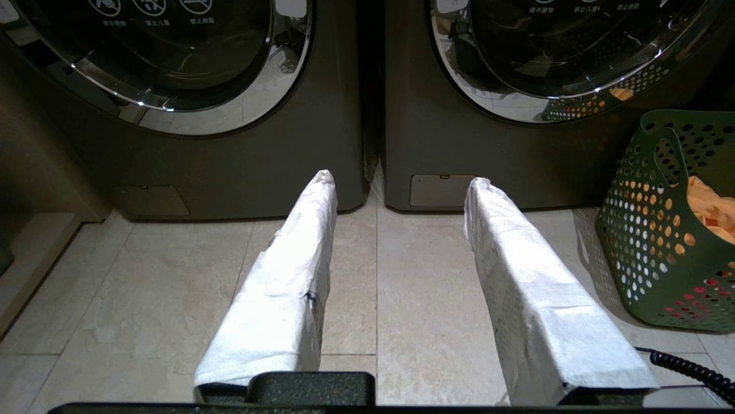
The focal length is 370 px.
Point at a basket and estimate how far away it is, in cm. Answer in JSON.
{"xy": [649, 229], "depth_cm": 70.8}
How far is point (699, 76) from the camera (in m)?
0.738
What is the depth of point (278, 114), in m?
0.768
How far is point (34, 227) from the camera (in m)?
0.954
